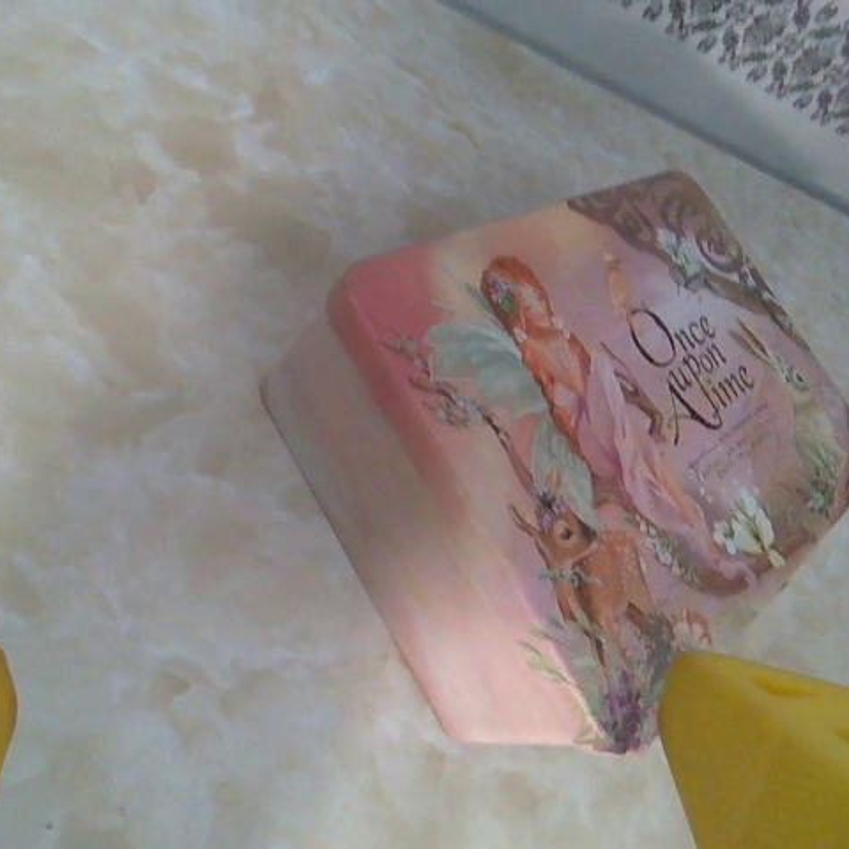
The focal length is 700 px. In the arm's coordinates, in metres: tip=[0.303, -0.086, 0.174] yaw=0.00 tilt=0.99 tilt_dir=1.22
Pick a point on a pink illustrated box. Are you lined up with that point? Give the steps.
Pink illustrated box: pixel (568, 437)
Spot straight below the gripper: (102, 726)
Error right in the picture ≈ 0.129 m
Error up in the picture ≈ 0.094 m
Picture right, in the arm's axes = (cos(yaw), sin(yaw)) = (cos(0.00), sin(0.00)) = (1.000, 0.000)
Picture up, in the arm's axes = (-sin(yaw), cos(yaw)) = (0.000, 1.000)
Move = error right × picture right + error up × picture up = 0.129 × (1.000, 0.000) + 0.094 × (0.000, 1.000) = (0.129, 0.094) m
Goal = tip + move = (0.303, -0.086) + (0.129, 0.094) = (0.432, 0.008) m
Length of the move = √(0.129² + 0.094²) = 0.160 m
Lined up (within 0.02 m)? 0.160 ≥ 0.02, so no
